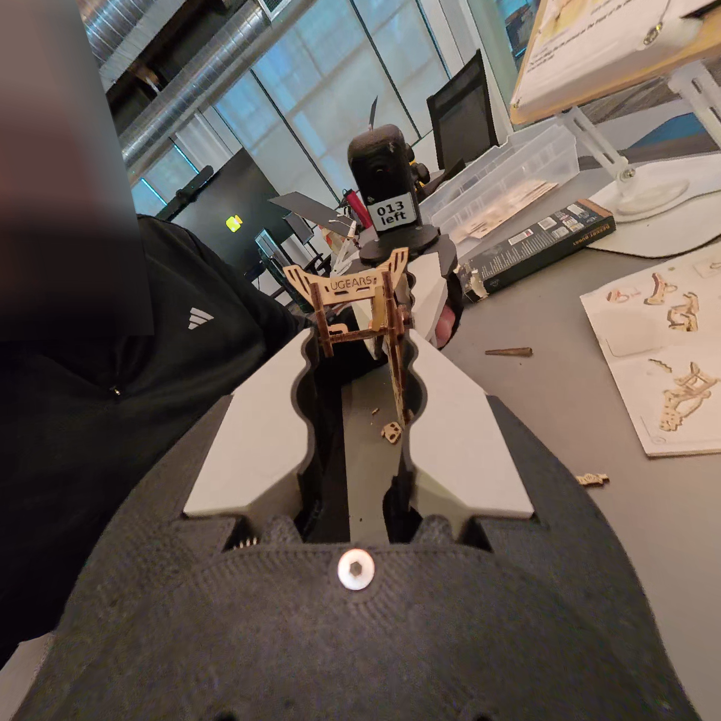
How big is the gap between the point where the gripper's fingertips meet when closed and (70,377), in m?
0.305

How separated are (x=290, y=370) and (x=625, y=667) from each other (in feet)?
0.305

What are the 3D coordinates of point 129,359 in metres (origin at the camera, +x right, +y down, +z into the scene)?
(-0.238, -0.001, 0.311)

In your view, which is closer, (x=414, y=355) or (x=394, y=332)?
(x=414, y=355)

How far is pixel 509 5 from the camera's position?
12.308 ft

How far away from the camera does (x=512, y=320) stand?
36.9cm

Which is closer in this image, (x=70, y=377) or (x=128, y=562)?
(x=128, y=562)

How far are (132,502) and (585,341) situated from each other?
341 millimetres

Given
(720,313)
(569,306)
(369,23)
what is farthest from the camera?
(369,23)

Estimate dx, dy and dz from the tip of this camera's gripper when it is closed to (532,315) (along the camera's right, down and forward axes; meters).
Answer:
(0.200, -0.037, 0.200)

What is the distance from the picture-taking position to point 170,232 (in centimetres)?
38.9

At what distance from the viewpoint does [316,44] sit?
4.050 metres

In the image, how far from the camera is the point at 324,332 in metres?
0.140

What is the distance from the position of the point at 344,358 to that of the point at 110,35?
143.55 inches

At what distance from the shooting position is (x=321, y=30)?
3998 millimetres

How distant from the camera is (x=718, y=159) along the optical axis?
1.136 ft

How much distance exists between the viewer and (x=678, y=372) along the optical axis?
213mm

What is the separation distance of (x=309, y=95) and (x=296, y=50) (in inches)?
18.97

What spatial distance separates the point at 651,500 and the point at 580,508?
174mm

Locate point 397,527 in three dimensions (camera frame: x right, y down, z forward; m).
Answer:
(0.031, 0.143, 0.259)

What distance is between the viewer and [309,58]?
4.107m

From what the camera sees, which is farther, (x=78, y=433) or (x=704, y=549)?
(x=78, y=433)

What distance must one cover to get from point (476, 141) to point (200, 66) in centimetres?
382.4

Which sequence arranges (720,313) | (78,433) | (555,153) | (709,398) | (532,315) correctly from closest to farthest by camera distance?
1. (709,398)
2. (720,313)
3. (78,433)
4. (532,315)
5. (555,153)

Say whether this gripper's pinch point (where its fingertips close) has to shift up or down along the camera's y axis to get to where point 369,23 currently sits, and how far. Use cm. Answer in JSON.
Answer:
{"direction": "up", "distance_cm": 444.9}

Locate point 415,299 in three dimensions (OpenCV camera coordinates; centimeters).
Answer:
(3.7, -4.1, 20.3)

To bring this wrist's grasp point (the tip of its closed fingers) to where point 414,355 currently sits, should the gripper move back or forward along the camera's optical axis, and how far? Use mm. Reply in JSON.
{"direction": "back", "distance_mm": 38}
